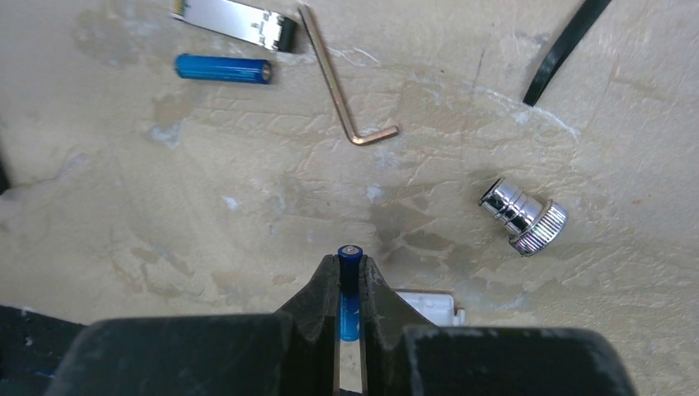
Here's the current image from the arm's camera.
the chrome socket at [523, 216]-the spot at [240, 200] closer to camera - the chrome socket at [523, 216]
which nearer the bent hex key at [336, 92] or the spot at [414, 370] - the spot at [414, 370]
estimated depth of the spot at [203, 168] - 182 mm
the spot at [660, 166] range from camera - 132 mm
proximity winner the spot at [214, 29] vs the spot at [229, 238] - the spot at [214, 29]
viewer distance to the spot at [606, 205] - 142 mm
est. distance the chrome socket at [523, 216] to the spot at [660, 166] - 55 mm
